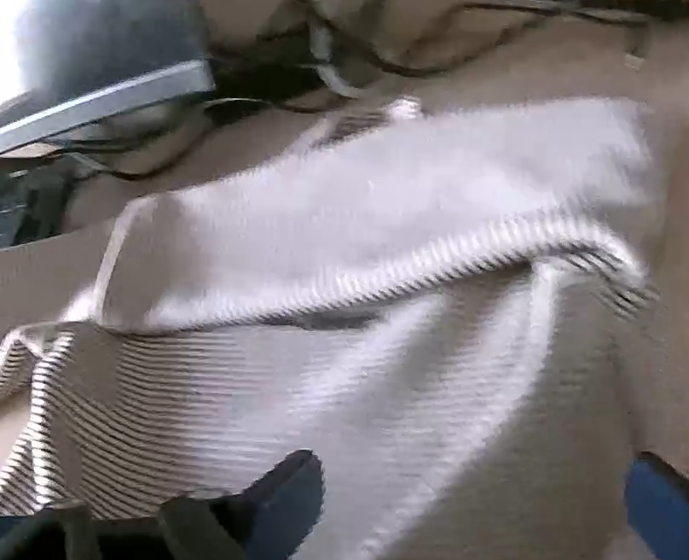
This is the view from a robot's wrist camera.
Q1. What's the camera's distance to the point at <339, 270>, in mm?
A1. 278 millimeters.

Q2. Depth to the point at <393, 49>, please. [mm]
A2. 460 millimeters.

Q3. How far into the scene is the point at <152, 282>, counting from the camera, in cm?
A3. 31.4 centimeters.

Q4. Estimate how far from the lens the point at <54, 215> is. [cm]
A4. 42.4 centimeters.

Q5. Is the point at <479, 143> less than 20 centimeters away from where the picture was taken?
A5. No.

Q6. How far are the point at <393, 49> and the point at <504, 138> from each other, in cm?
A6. 22.0 centimeters.

